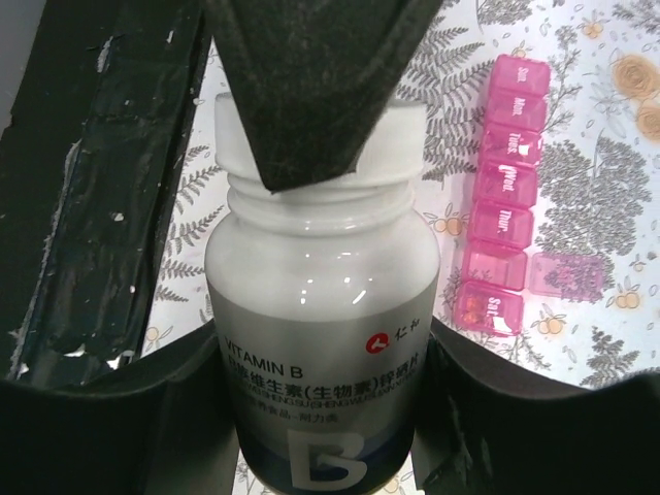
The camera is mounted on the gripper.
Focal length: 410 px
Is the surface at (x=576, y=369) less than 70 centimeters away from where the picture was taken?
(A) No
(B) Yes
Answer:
B
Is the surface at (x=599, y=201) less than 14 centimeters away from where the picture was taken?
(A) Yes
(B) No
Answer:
B
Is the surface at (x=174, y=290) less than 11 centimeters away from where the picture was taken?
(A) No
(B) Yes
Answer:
A
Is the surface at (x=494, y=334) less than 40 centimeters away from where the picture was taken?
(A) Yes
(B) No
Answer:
A
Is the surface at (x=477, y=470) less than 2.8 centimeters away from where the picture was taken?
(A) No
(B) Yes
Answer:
A
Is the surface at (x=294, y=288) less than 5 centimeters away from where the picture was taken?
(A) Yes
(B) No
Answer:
B
